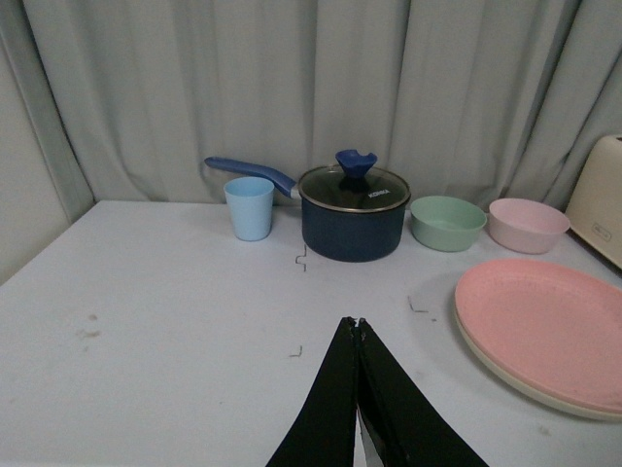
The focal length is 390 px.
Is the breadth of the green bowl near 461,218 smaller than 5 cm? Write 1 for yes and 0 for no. 0
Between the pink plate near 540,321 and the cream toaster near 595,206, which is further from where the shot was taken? The cream toaster lies farther out.
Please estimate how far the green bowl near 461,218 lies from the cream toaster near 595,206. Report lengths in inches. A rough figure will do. Somewhere around 8 in.
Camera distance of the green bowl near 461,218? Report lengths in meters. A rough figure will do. It's about 0.66 m away.
